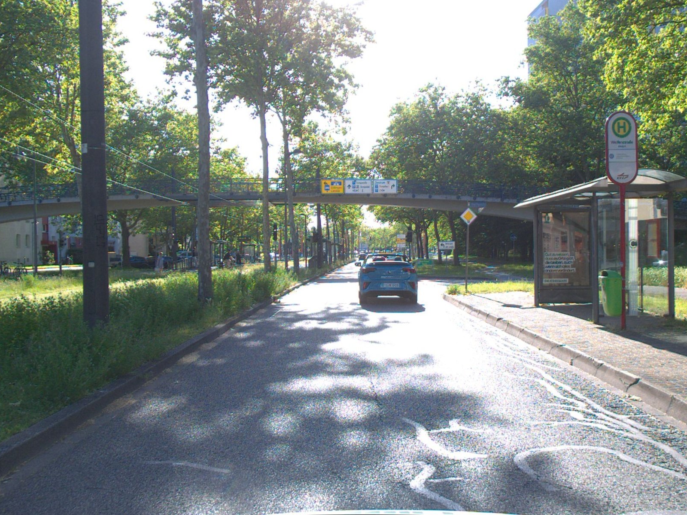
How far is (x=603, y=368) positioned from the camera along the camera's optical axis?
867 centimetres

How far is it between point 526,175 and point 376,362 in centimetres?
6364

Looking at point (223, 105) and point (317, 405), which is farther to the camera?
point (223, 105)

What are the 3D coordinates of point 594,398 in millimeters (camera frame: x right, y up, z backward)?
(2691, -1437, -7372)

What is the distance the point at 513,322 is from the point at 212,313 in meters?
5.84

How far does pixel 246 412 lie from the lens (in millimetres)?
6670

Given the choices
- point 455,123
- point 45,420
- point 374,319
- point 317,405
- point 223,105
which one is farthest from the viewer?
point 455,123

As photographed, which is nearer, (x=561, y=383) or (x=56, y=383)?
(x=56, y=383)

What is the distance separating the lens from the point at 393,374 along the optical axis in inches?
340

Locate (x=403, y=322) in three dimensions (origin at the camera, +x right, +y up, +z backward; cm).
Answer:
(133, -135, -1516)

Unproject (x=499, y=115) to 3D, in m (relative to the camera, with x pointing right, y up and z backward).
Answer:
(14.89, 12.95, -65.85)

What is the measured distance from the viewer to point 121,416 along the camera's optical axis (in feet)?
21.4

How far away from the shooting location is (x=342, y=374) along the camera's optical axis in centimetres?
862

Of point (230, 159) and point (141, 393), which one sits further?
point (230, 159)

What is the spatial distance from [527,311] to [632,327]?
12.7ft

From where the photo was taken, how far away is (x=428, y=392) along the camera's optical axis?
7656mm

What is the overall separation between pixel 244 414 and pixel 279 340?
5.47 metres

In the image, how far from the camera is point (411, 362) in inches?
380

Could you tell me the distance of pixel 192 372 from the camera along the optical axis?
8.86 metres

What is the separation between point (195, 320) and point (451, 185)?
46047 millimetres

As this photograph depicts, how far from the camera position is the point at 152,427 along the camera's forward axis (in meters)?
6.10

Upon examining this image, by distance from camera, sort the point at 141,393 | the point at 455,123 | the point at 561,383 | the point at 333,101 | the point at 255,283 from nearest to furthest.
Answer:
the point at 141,393 → the point at 561,383 → the point at 255,283 → the point at 333,101 → the point at 455,123

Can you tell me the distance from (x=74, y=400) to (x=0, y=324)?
3.79 metres
